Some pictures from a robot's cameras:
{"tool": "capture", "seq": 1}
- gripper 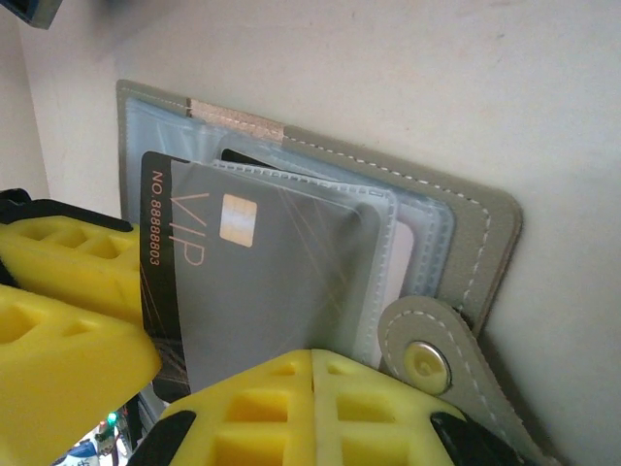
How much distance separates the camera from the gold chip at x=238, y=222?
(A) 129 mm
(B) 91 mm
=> B
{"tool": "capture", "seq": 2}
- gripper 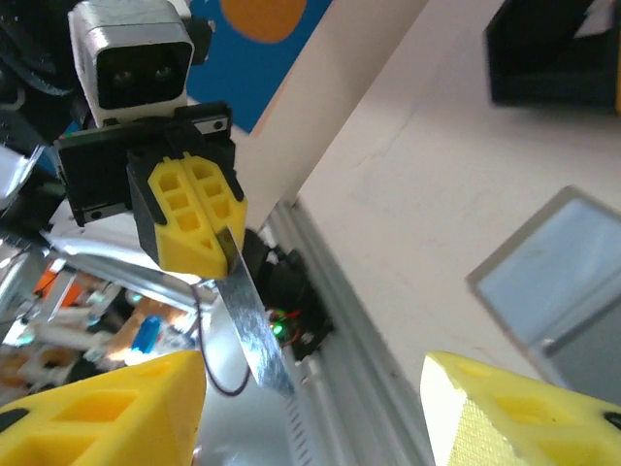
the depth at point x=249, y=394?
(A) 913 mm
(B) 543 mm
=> B
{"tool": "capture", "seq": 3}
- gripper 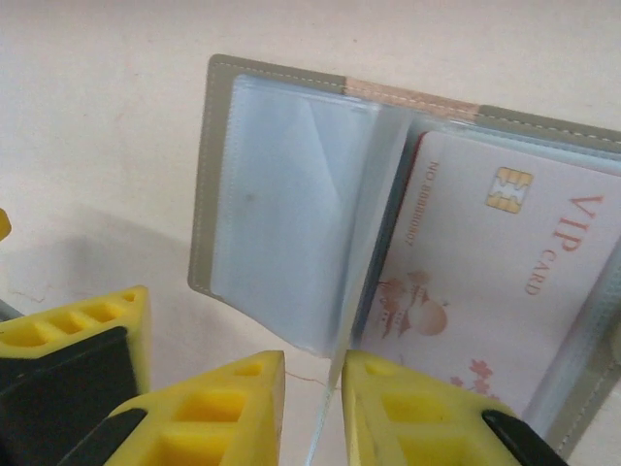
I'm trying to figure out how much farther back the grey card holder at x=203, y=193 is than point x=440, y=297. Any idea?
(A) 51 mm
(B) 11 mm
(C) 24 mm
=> A
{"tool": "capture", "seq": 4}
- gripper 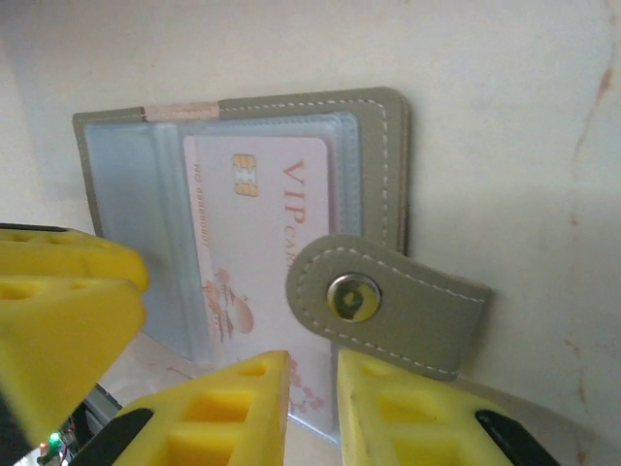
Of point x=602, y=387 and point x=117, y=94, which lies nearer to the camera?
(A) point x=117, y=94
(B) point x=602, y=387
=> B
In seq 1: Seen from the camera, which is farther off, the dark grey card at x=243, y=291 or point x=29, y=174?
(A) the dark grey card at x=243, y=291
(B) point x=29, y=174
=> B
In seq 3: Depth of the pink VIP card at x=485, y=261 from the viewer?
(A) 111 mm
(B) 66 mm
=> A
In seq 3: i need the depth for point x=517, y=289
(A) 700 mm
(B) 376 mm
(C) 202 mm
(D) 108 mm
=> D
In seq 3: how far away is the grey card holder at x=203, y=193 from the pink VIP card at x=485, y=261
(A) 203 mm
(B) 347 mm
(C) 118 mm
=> C
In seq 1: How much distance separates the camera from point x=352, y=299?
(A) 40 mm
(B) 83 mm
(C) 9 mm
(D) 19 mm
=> B
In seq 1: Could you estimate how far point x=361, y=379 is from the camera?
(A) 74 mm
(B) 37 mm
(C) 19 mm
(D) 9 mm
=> A
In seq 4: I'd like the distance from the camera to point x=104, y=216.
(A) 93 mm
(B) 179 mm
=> B
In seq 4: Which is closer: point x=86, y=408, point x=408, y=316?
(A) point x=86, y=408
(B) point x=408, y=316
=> B
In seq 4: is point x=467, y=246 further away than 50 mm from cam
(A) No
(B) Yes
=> B
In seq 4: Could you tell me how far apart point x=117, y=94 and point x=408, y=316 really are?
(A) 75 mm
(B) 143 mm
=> B
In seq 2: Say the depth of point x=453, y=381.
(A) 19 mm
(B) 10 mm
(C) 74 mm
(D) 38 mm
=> C
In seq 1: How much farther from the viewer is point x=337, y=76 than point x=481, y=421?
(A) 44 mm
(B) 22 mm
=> B
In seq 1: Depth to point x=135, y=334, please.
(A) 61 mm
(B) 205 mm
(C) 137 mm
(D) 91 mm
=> D
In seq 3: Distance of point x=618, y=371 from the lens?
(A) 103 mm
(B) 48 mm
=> A
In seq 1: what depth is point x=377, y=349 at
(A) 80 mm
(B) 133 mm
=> A
